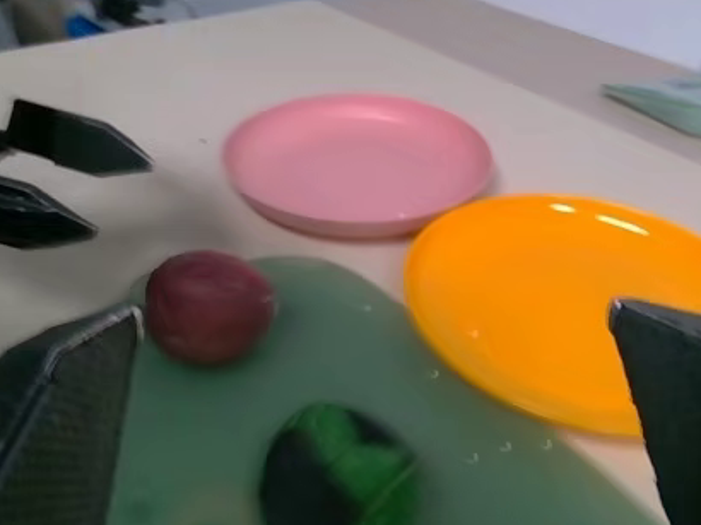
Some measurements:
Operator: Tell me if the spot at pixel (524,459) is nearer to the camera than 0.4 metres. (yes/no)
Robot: Yes
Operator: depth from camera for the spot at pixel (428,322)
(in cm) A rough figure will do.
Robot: 35 centimetres
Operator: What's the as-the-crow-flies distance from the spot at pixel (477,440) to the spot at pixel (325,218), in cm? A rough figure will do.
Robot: 19 centimetres
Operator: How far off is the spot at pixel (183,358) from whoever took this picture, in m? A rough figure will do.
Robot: 0.32 metres
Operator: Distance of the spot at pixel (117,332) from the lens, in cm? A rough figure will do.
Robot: 9 centimetres
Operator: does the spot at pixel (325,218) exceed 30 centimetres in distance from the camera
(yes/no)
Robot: Yes
